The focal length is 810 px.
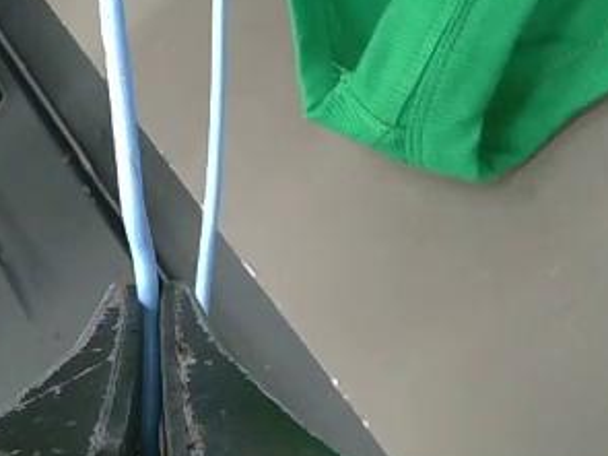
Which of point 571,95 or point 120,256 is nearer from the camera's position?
point 571,95

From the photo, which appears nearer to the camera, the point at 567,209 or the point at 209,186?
the point at 567,209

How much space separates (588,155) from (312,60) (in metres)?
0.103

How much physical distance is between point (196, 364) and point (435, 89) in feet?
0.678

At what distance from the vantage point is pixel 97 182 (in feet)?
1.272

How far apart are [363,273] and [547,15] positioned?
0.113 meters

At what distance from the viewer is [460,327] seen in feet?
0.992

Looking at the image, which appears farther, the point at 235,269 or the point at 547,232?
the point at 235,269

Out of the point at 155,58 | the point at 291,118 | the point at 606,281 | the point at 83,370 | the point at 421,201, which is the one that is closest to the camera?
the point at 83,370

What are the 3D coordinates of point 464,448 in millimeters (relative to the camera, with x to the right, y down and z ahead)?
(55, 76, 296)

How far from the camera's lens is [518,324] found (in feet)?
0.968

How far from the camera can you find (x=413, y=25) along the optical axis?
0.947ft

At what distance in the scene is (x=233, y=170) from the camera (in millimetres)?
350

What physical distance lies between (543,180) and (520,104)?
28mm

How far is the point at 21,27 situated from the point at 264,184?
0.181 metres

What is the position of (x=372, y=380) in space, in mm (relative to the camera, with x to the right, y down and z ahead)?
(24, 57, 313)

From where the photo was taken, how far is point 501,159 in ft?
0.979

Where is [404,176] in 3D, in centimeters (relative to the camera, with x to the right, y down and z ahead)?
(3.8, -2.0, 31.9)

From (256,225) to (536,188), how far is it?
0.361 feet

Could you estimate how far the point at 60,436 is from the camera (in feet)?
0.259

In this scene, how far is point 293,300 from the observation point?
33.0 cm

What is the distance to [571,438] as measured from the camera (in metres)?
0.284

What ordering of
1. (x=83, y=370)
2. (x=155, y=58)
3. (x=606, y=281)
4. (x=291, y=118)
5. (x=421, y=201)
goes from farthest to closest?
(x=155, y=58)
(x=291, y=118)
(x=421, y=201)
(x=606, y=281)
(x=83, y=370)
